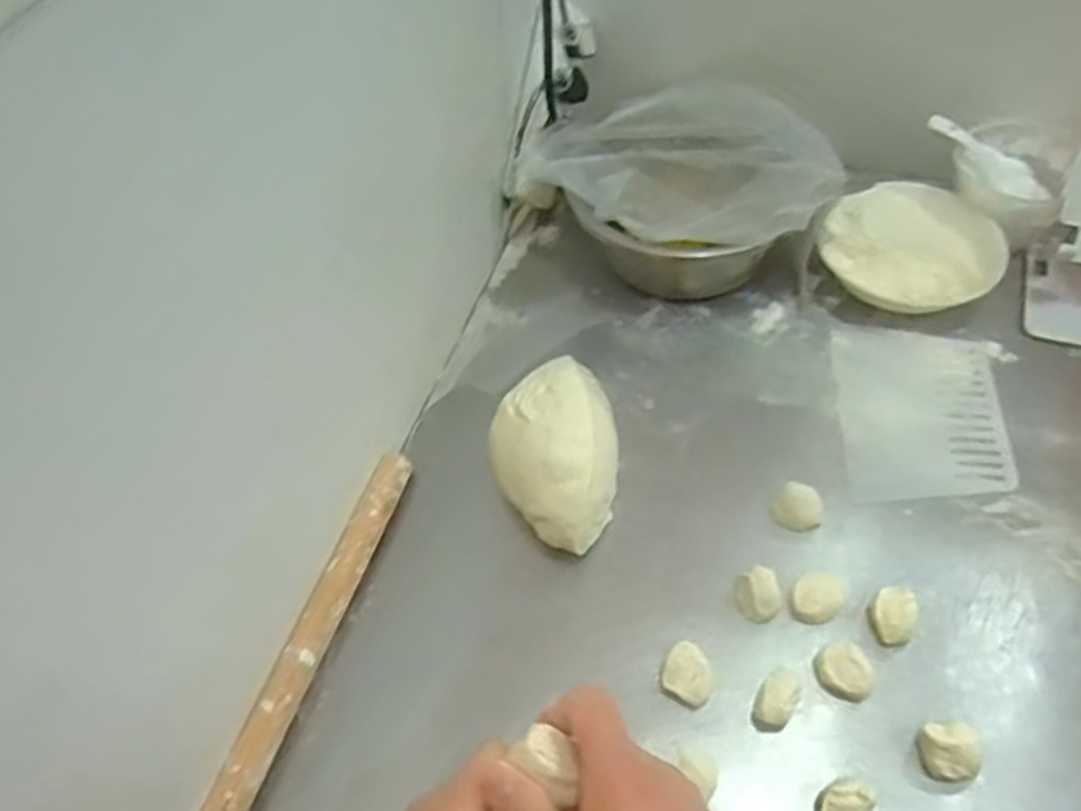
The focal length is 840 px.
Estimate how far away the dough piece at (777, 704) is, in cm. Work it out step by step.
Edge pixels: (790, 669), (762, 731)
Real size ≈ 4.1 cm
Size in the image = √((790 - 762)² + (731 - 669)²) = 68 px
Distance from the camera = focal length × real size / size in the image = 840 × 4.1 / 68 = 50.6 cm
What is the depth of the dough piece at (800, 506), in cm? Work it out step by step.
Edge pixels: (772, 506), (823, 506)
Real size ≈ 3.6 cm
Size in the image = 823 - 772 = 51 px
Distance from the camera = focal length × real size / size in the image = 840 × 3.6 / 51 = 59.3 cm
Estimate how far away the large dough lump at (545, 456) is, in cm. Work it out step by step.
Edge pixels: (568, 354), (569, 553)
Real size ≈ 14.4 cm
Size in the image = √((569 - 568)² + (553 - 354)²) = 199 px
Distance from the camera = focal length × real size / size in the image = 840 × 14.4 / 199 = 60.8 cm
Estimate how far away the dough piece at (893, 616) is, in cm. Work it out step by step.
Edge pixels: (893, 585), (893, 647)
Real size ≈ 3.9 cm
Size in the image = 647 - 585 = 62 px
Distance from the camera = focal length × real size / size in the image = 840 × 3.9 / 62 = 52.8 cm
